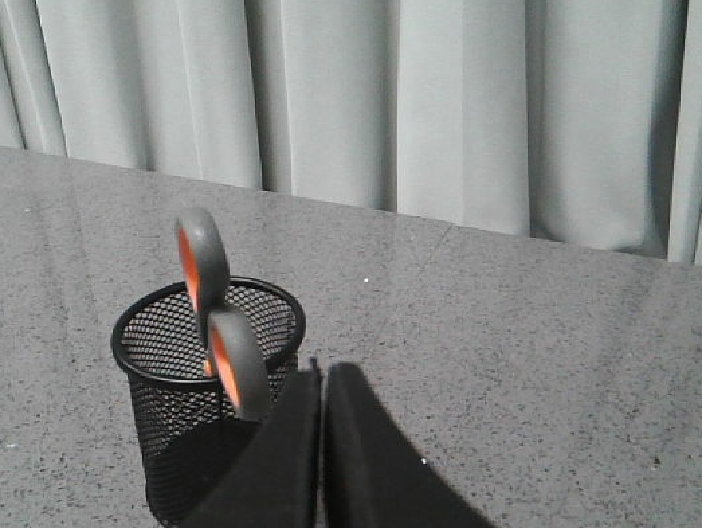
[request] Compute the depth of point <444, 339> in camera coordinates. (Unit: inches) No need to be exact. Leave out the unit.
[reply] 18
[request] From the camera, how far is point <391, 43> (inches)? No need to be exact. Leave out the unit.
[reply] 25
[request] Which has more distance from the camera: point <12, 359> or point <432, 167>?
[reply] point <432, 167>
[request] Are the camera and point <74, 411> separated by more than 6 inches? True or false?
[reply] true
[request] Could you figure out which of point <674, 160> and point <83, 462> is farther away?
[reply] point <674, 160>
